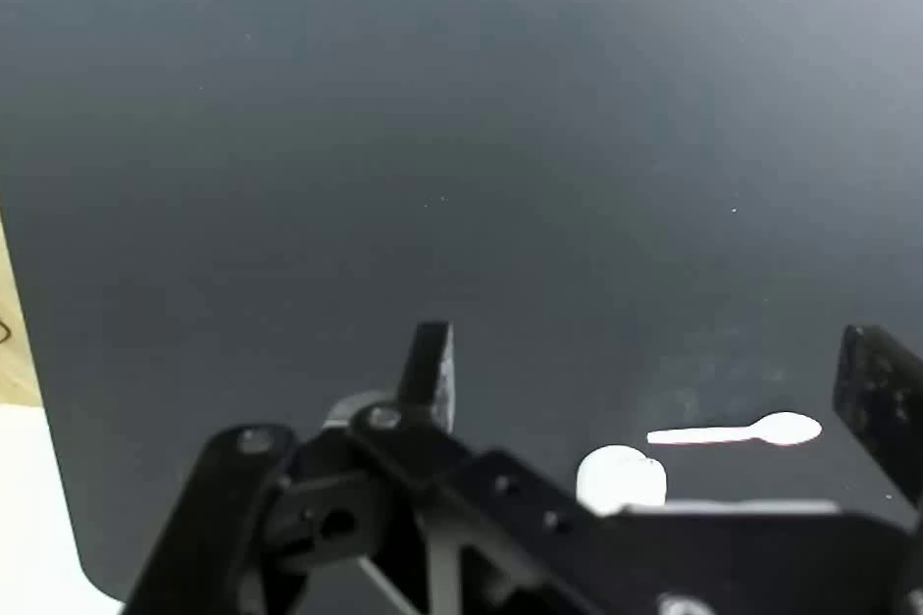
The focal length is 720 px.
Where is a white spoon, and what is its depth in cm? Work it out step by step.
Position in the image: (783, 430)
Edge pixels: (675, 429), (821, 429)
Size in pixels = 821 − 675 = 146 px
Physical size ≈ 12.9 cm
Distance from the camera = focal length × physical size / size in pixels = 720 × 12.9 / 146 = 63.6 cm
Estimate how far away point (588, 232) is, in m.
0.567
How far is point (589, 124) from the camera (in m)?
0.530
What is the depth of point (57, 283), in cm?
59.4
